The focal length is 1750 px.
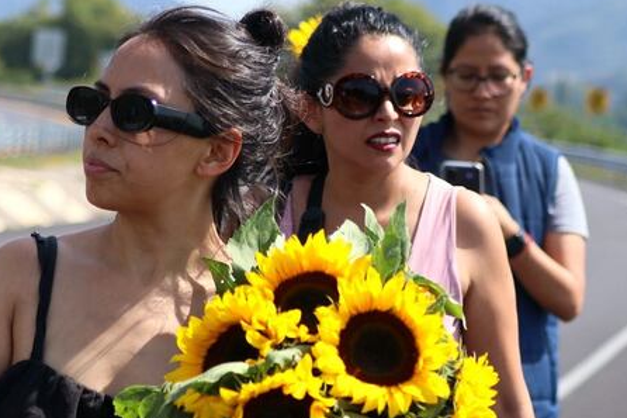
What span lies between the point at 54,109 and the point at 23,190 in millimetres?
47074

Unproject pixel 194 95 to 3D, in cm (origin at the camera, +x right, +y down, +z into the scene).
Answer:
(-21, -20, 308)

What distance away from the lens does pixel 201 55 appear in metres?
3.08

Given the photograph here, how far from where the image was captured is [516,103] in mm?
5264

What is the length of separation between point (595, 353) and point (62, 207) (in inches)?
710

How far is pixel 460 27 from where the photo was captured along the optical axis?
5.49 meters

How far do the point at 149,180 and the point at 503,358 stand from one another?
95 centimetres

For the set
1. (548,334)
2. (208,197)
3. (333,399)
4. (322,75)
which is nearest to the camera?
(333,399)

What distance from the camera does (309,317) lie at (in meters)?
2.84

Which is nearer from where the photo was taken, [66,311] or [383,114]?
[66,311]

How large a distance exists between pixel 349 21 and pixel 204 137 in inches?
33.6

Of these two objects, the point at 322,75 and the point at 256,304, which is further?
the point at 322,75

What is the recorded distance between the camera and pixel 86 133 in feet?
10.3

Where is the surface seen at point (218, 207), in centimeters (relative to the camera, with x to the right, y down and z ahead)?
(-18, 0, 326)

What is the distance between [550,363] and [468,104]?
2.66 feet

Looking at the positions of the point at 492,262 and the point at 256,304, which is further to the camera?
the point at 492,262

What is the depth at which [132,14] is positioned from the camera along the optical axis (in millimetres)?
3534

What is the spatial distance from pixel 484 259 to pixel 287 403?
106 cm

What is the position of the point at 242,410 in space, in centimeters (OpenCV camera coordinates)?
(-11, 31, 267)

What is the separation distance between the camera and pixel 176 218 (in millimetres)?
3154

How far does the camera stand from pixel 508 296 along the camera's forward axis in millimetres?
3667

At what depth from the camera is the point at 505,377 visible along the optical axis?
365cm

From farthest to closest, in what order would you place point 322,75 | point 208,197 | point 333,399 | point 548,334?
point 548,334
point 322,75
point 208,197
point 333,399
